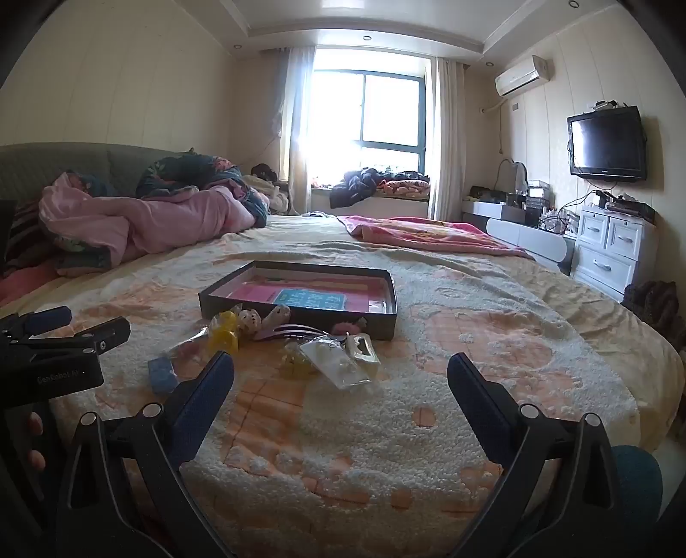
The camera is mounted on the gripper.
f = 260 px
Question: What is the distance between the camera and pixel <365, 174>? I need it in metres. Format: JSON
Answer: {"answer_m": 2.973}

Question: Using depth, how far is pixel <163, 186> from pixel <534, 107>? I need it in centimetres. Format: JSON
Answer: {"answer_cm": 320.9}

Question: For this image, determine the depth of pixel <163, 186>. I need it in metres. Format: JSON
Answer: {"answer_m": 1.099}

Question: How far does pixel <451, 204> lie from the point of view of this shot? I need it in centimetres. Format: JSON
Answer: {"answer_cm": 283.0}

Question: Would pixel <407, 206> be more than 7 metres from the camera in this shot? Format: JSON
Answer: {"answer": false}

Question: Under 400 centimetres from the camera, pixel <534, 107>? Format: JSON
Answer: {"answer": true}

